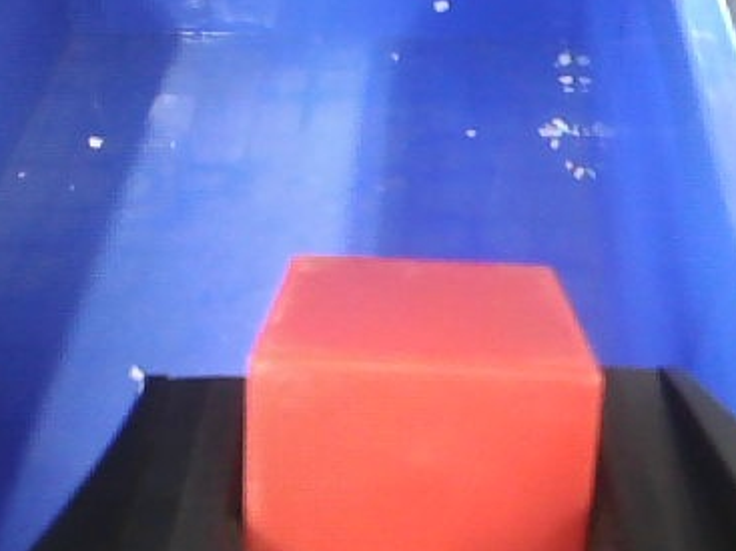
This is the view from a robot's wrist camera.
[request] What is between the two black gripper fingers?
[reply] A red block.
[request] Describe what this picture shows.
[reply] A gripper with black fingers has a red block between them, above a shiny blue surface with raised sides and scattered white specks.
[request] Need the closer of the spot at pixel (313, 15) and the spot at pixel (219, 229) to the camera. Reply in plain English.
[reply] It's the spot at pixel (219, 229).
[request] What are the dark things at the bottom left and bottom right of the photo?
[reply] They are the fingers of the gripper.
[request] Tell me the distance from the camera to the red block seen at (422, 455). Reply in plain English.
[reply] Roughly 9.9 cm from the viewpoint.
